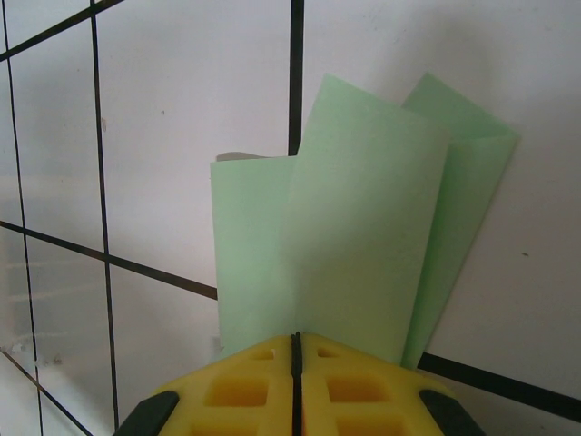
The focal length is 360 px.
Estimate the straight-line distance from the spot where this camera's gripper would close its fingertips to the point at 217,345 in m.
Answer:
0.035

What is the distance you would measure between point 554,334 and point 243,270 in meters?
0.072

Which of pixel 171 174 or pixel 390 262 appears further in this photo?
pixel 171 174

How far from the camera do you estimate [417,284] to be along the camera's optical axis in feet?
0.239

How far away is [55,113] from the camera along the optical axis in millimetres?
169

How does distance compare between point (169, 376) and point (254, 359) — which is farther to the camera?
point (169, 376)

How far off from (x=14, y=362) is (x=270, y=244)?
0.870 ft

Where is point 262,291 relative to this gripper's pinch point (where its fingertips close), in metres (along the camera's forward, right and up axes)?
(0.006, -0.010, 0.015)

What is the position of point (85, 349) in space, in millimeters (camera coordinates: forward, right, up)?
(177, -102, -64)

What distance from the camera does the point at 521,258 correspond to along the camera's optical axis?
0.063 m

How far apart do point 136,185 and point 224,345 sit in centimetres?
6.8

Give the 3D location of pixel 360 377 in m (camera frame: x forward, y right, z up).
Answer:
(0.070, 0.014, -0.031)

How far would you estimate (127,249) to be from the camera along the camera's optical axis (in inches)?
5.62

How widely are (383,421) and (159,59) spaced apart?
120mm

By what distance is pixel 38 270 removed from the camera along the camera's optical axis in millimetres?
205

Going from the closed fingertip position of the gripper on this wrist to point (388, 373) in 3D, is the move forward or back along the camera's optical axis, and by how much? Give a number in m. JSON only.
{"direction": "back", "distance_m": 0.024}

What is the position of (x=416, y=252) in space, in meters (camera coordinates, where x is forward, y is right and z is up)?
(0.072, 0.025, -0.006)

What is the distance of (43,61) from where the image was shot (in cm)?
17.2

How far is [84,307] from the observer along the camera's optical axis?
0.173 m

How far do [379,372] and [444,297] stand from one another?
20 millimetres

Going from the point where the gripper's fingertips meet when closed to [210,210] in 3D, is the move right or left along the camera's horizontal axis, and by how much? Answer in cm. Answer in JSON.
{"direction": "left", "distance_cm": 2.7}

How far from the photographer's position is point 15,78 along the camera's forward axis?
19.5cm

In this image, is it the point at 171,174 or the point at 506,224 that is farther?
the point at 171,174

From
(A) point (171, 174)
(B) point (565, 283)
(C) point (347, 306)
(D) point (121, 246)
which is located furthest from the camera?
(D) point (121, 246)

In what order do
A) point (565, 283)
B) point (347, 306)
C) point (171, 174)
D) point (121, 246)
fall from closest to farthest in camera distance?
point (565, 283), point (347, 306), point (171, 174), point (121, 246)

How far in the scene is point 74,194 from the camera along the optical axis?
16.7 cm

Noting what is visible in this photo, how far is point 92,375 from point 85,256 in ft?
0.200
